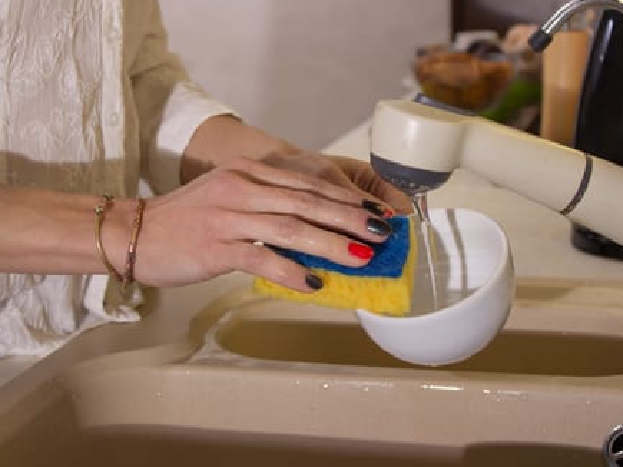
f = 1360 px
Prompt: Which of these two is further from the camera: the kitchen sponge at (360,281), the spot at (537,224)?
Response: Probably the spot at (537,224).

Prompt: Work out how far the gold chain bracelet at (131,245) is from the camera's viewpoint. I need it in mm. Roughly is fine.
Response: That's 887 mm.

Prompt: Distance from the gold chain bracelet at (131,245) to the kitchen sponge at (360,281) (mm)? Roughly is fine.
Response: Estimated: 152 mm.

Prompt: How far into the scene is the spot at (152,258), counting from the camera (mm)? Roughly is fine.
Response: It's 885 mm away.

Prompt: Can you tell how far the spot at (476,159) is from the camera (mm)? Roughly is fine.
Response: Roughly 836 mm from the viewpoint.

